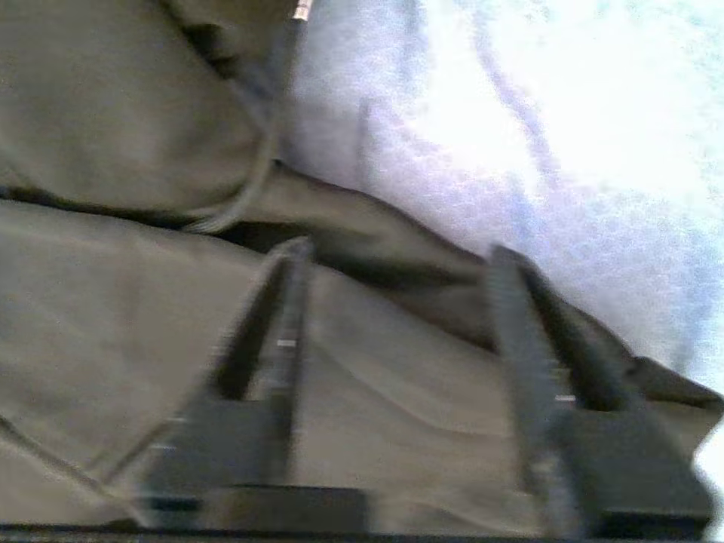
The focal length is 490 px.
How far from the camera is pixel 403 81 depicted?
0.204 m

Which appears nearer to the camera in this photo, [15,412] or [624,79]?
[624,79]

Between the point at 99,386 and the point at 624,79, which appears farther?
the point at 99,386

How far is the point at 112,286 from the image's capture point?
23.1 cm

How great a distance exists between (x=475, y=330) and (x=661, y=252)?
8.2 centimetres

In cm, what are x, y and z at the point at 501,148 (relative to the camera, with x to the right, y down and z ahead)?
(5.8, -5.1, 20.3)

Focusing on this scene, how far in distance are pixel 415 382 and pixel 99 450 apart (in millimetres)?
192

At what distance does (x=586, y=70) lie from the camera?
0.617 feet

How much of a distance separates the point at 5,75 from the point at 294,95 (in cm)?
10.5

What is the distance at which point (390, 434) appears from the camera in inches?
8.28

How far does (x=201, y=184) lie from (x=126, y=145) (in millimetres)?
29

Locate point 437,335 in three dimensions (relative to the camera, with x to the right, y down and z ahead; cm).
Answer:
(3.0, 2.6, 19.4)

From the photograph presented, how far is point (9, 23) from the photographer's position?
143 millimetres

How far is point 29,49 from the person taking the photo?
0.489 feet

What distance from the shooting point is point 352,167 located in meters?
0.218

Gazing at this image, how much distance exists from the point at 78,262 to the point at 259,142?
11.6cm

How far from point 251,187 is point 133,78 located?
0.179 feet

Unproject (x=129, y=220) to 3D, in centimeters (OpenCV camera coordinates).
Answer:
(-10.2, -2.2, 21.2)

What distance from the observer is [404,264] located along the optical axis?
20.8 cm

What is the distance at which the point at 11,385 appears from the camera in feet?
0.886

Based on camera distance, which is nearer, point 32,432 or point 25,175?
point 25,175
